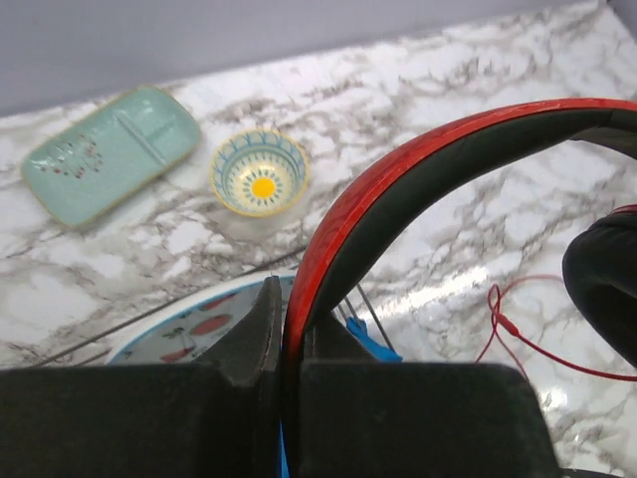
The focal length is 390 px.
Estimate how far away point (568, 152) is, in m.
0.605
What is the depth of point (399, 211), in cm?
9.8
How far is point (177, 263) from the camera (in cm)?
49.6
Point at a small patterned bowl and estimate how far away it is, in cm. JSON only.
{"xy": [260, 174], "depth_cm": 53.5}
